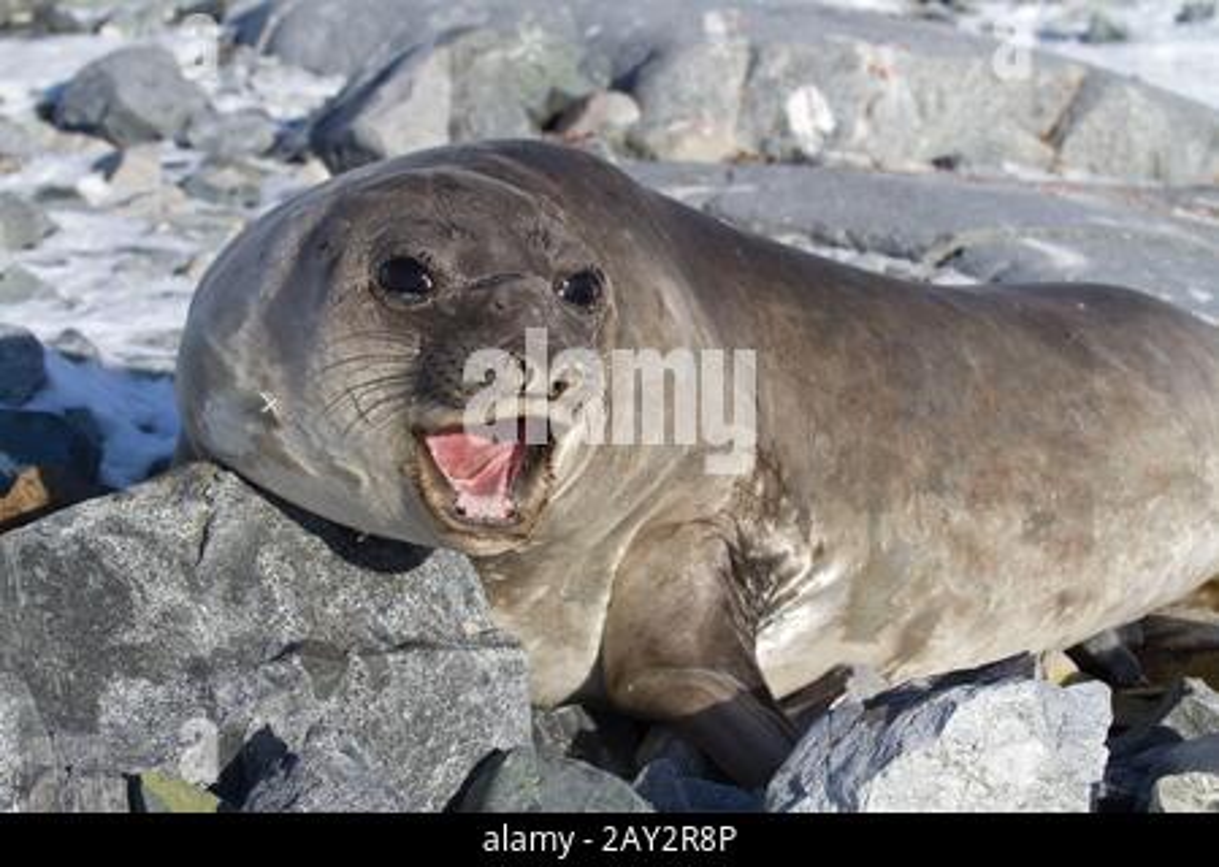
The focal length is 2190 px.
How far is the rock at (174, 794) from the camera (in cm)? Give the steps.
Edges: (140, 794), (218, 798)
Actual size ≈ 11.1 cm
Size in pixels = √((218 − 140)² + (798 − 794)²) = 78 px
Distance from the camera = focal length × actual size / size in pixels = 2190 × 11.1 / 78 = 311.7 cm
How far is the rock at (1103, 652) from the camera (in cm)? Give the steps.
Edges: (1070, 655), (1137, 655)
Actual size ≈ 15.8 cm
Size in pixels = 1137 − 1070 = 67 px
Distance from the camera = focal length × actual size / size in pixels = 2190 × 15.8 / 67 = 516.4 cm
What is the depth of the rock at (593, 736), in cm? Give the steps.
Edges: (532, 717), (637, 752)
Actual size ≈ 20.1 cm
Size in pixels = √((637 − 532)² + (752 − 717)²) = 111 px
Distance from the camera = focal length × actual size / size in pixels = 2190 × 20.1 / 111 = 396.6 cm
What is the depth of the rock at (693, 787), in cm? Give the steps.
Edges: (640, 794), (759, 795)
Actual size ≈ 18.3 cm
Size in pixels = √((759 − 640)² + (795 − 794)²) = 119 px
Distance from the camera = focal length × actual size / size in pixels = 2190 × 18.3 / 119 = 336.8 cm
